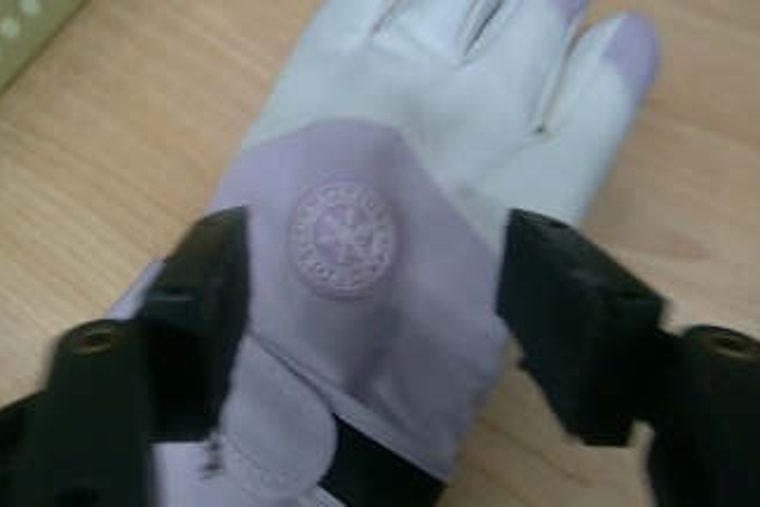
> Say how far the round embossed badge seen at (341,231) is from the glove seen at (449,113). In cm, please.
It's about 4.6 cm.
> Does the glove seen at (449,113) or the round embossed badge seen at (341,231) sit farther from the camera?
It would be the glove.
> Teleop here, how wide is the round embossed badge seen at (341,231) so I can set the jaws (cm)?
I'd estimate 2.2 cm.
